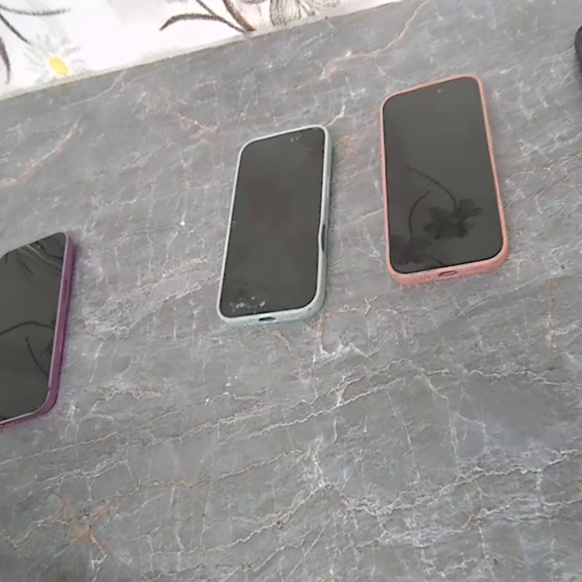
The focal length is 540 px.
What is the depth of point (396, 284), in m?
0.338
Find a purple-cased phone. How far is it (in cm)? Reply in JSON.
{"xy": [16, 392], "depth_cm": 38.2}
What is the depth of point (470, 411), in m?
0.290
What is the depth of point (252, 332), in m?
0.355
